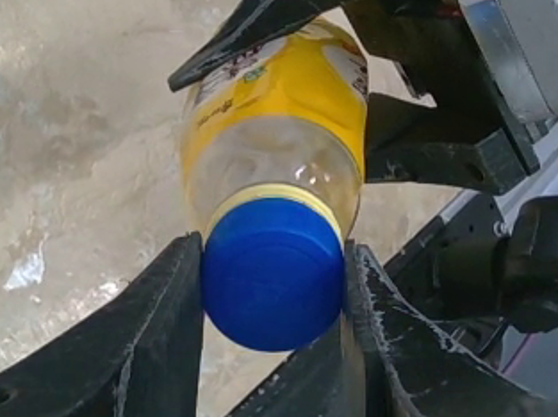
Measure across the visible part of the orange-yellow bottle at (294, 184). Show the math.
True size ≈ 4.8 cm
Opposite edges: (184, 180), (361, 188)
Size in pixels = √((361 - 184)² + (188 - 180)²) = 177 px
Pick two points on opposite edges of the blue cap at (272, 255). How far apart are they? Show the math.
True size ≈ 3.2 cm
Opposite edges: (272, 198), (272, 350)
Size in pixels = 350 - 198 = 152 px
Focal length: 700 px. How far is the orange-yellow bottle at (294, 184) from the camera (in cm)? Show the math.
Distance = focal length × true size / size in pixels = 700 × 4.8 / 177 = 19.0 cm
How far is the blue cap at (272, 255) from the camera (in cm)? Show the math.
Distance = focal length × true size / size in pixels = 700 × 3.2 / 152 = 14.7 cm
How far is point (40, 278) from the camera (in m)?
0.366
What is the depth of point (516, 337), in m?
0.629
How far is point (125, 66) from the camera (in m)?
0.423
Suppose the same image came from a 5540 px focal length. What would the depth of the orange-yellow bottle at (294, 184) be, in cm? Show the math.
Distance = focal length × true size / size in pixels = 5540 × 4.8 / 177 = 150.2 cm
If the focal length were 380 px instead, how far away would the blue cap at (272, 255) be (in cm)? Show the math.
Distance = focal length × true size / size in pixels = 380 × 3.2 / 152 = 8.0 cm
